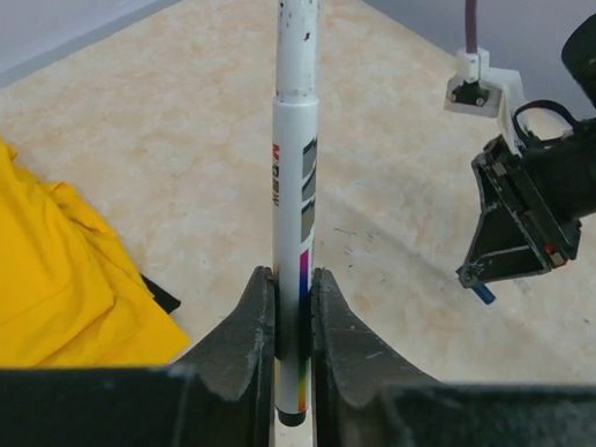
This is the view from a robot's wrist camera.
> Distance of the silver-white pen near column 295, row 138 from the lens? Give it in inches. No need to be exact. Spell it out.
four inches
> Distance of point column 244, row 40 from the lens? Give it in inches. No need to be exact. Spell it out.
twenty-five inches
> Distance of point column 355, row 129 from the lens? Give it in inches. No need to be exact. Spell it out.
twenty-three inches
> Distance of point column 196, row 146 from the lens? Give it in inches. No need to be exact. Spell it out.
twenty-one inches
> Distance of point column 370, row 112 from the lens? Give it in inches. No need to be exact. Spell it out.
twenty-four inches
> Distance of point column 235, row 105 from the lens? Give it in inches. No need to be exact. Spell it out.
twenty-two inches
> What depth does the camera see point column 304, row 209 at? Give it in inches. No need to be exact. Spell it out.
four inches
